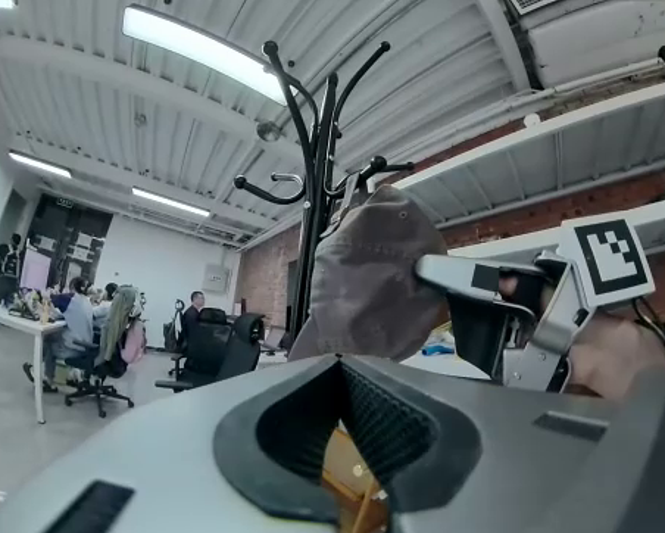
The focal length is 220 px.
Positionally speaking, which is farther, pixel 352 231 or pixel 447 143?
pixel 447 143

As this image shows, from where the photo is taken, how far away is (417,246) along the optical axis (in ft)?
0.648

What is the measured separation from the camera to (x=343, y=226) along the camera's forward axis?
0.662 feet

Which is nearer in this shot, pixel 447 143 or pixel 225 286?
pixel 447 143

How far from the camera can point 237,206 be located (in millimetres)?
3659

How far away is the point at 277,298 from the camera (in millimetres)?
3213

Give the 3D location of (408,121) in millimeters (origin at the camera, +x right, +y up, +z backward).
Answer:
(698, 1325, -1730)

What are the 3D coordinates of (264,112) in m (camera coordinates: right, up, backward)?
(-0.639, 1.409, -1.724)

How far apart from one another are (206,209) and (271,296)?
1651mm

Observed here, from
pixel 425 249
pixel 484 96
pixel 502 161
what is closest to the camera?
pixel 425 249

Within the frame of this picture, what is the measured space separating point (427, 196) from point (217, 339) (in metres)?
2.541

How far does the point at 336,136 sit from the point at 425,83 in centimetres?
167.6

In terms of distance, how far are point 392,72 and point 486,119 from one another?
0.795m

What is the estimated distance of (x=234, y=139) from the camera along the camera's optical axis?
6.789 feet

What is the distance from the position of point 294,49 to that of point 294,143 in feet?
3.343

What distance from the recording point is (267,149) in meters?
2.048

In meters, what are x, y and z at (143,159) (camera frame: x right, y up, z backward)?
(-2.596, 1.408, -2.286)

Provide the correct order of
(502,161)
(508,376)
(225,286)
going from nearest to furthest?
(508,376), (502,161), (225,286)

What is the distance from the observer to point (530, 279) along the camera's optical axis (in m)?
0.136

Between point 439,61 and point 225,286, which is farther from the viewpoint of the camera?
point 225,286

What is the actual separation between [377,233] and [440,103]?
2054 millimetres

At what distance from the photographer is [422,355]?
84.9cm

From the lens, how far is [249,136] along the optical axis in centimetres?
179.6
